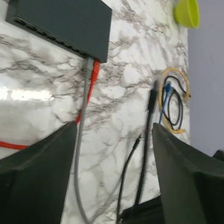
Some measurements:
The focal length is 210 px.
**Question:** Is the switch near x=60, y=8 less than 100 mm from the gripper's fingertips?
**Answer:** no

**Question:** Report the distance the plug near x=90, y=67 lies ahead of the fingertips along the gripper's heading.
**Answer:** approx. 17.4 cm

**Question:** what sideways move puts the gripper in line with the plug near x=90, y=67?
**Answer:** 4.5 cm left

